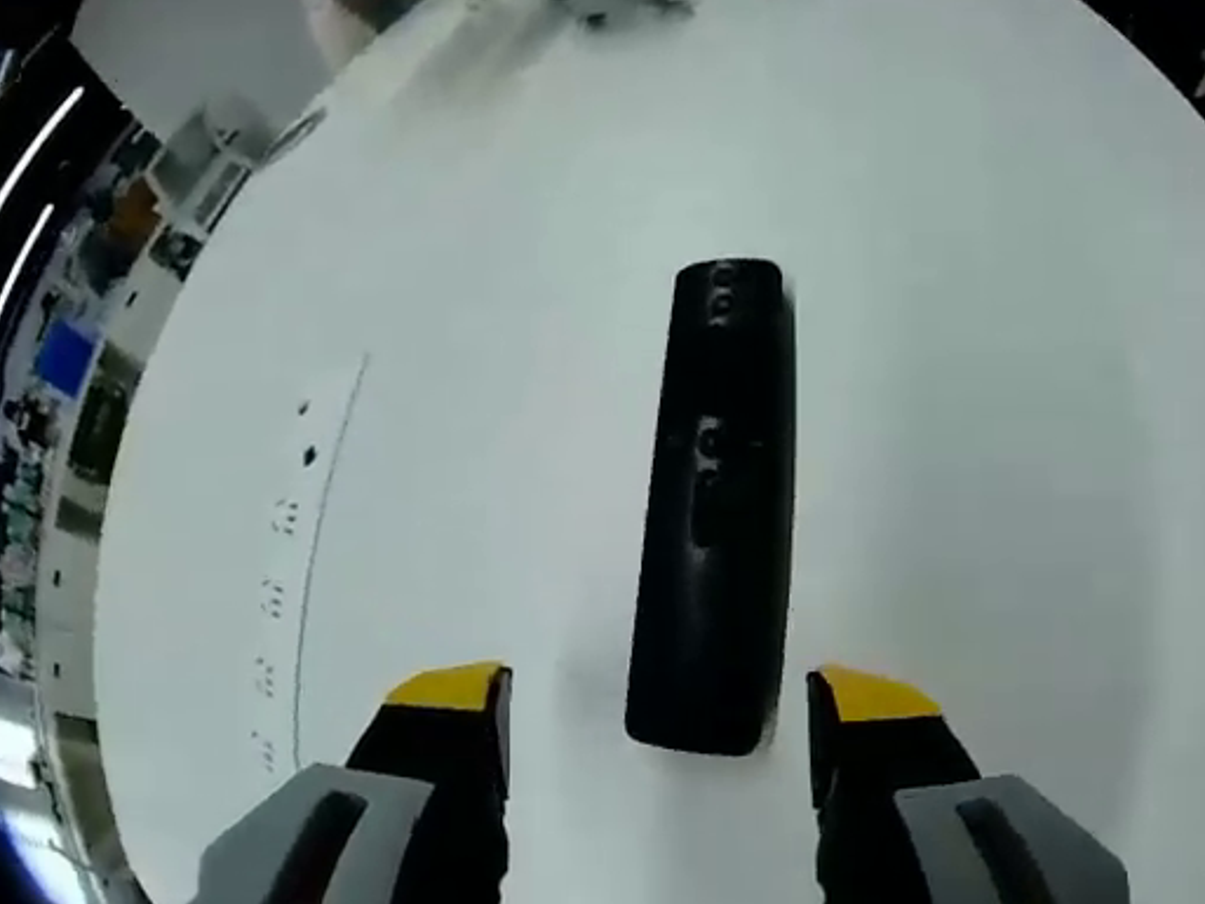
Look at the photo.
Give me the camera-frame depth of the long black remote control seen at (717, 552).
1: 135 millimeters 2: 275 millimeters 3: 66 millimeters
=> 1
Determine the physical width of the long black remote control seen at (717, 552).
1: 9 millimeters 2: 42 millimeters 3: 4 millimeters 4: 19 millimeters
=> 2
